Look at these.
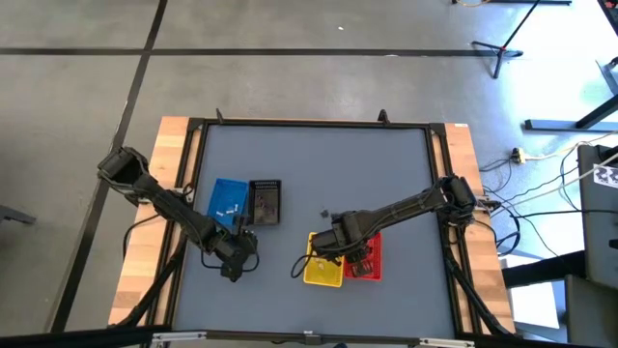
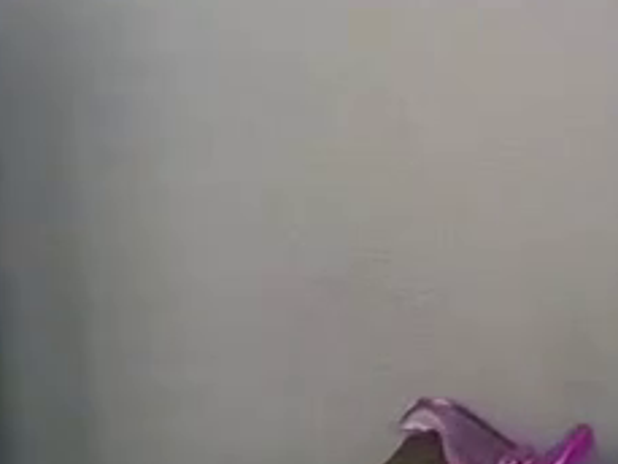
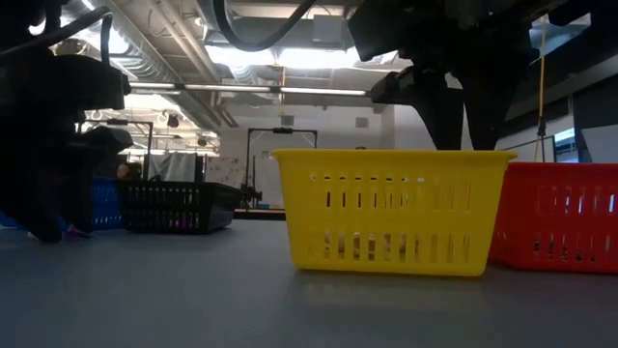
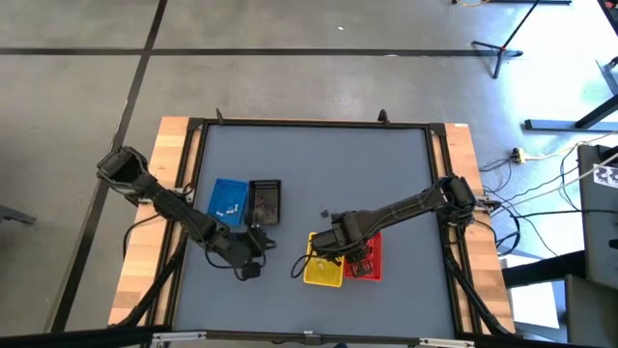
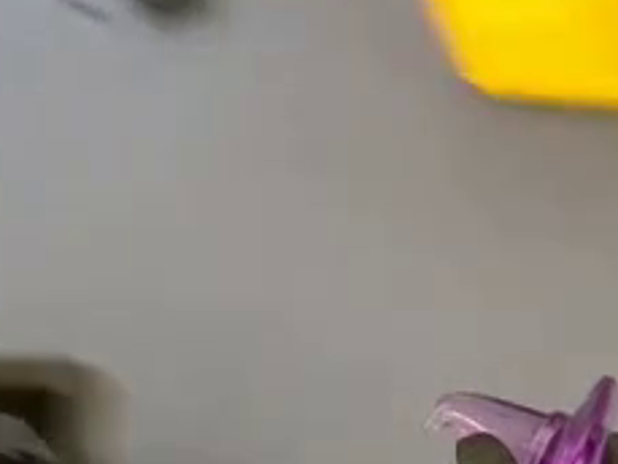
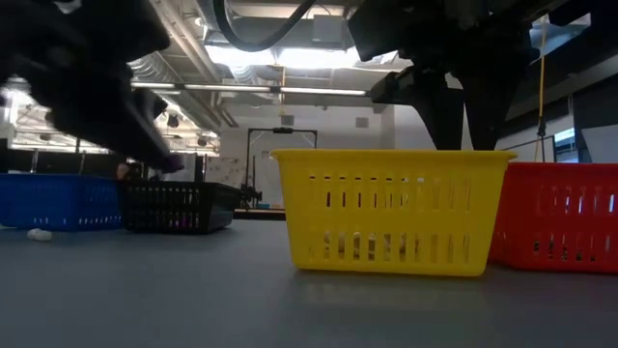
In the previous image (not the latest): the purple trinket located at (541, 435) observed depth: 0.105 m
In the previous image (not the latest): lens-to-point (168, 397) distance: 0.195 m
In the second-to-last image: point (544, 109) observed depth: 0.216 m
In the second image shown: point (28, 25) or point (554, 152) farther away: point (28, 25)
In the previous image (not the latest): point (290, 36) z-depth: 0.251 m
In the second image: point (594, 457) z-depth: 0.102 m
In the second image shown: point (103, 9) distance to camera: 0.133 m
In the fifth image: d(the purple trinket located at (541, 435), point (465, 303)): 0.087 m
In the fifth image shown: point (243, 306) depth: 0.204 m
